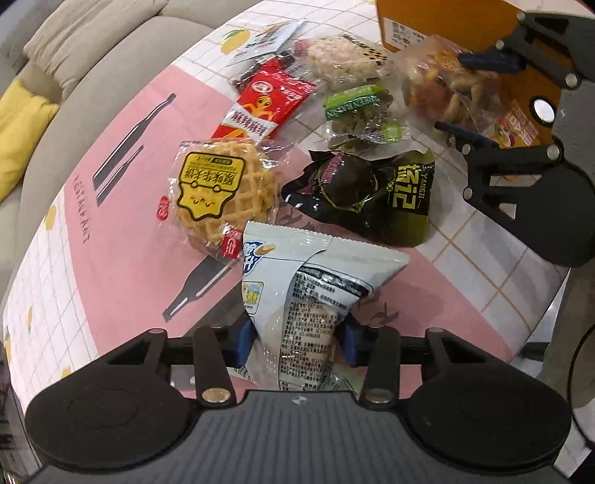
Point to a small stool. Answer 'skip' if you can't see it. skip
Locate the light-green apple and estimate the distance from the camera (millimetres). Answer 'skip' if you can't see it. skip
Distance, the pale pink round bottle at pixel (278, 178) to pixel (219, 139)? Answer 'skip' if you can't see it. skip
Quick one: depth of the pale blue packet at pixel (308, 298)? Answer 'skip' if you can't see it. Around 123 mm
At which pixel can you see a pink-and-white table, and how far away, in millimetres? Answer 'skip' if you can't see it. (111, 231), 285 mm
